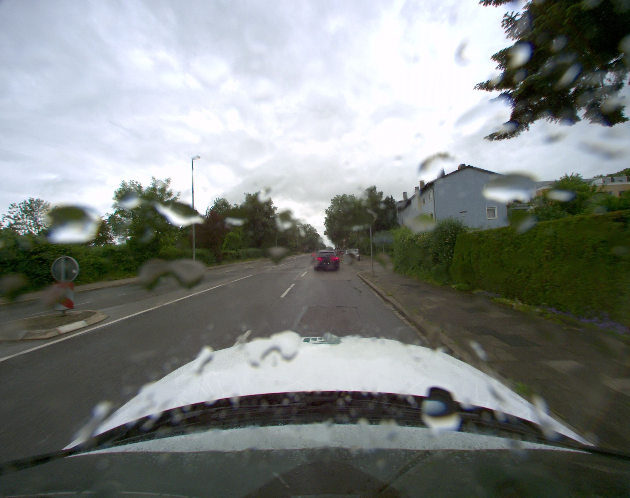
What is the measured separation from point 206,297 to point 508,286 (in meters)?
8.38

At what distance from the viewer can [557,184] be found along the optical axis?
954 inches

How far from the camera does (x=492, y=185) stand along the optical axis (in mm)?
28841

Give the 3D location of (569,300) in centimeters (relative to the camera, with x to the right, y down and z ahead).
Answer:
(437, 90, 412)

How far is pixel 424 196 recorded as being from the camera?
3309 centimetres

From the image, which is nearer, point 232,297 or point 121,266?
point 232,297

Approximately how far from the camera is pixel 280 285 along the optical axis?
975cm

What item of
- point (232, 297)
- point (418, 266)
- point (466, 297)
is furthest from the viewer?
point (418, 266)

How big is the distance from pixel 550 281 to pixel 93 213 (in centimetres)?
6282

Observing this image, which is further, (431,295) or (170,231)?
(170,231)

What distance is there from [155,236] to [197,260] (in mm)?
6405

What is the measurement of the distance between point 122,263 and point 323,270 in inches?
541

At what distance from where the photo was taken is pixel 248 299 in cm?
709

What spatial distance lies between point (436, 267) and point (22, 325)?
36.9 feet

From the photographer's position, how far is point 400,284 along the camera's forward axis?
28.5ft

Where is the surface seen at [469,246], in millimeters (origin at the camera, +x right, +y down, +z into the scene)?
(4434, -25, 6982)

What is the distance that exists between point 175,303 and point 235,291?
206cm

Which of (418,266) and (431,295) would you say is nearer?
(431,295)

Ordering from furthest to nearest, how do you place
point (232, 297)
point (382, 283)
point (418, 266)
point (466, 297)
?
point (418, 266) → point (382, 283) → point (232, 297) → point (466, 297)

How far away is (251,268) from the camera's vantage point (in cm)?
1993

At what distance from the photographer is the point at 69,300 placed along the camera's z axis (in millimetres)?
5421

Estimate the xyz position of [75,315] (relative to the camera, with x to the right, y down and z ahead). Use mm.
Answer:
(-5556, 1534, 5370)

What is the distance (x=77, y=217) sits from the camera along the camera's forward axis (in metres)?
49.6
